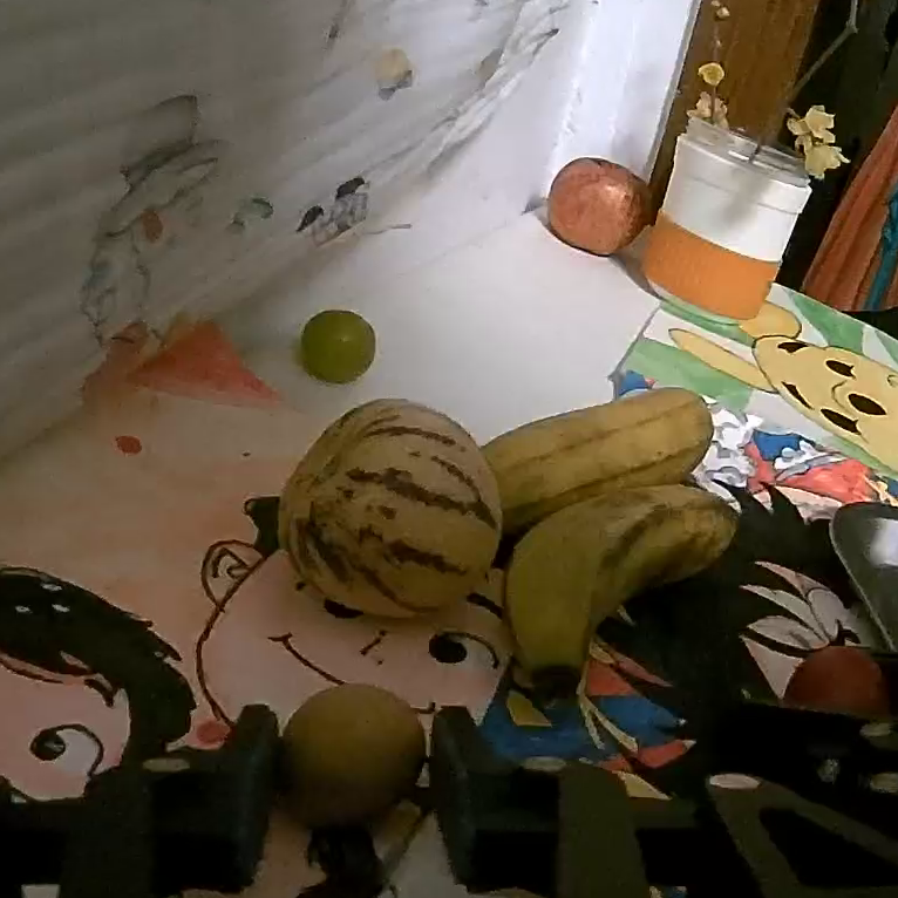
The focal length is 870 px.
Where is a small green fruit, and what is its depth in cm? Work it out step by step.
Location: (338, 344)
Edges: (296, 347), (375, 347)
Apparent span = 375 - 296 = 79 px
Actual span ≈ 2.8 cm
Distance = focal length × actual span / apparent span = 870 × 2.8 / 79 = 30.8 cm
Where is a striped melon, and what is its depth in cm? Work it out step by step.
Location: (390, 522)
Edges: (293, 471), (496, 552)
Apparent span = √((496 - 293)² + (552 - 471)²) = 219 px
Actual span ≈ 5.1 cm
Distance = focal length × actual span / apparent span = 870 × 5.1 / 219 = 20.3 cm
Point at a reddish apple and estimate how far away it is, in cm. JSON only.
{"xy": [601, 205], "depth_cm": 49.1}
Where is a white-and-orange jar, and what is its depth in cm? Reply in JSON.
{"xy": [726, 232], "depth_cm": 43.5}
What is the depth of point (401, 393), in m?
0.31
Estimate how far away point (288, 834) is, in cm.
15.9
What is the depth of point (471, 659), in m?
0.21
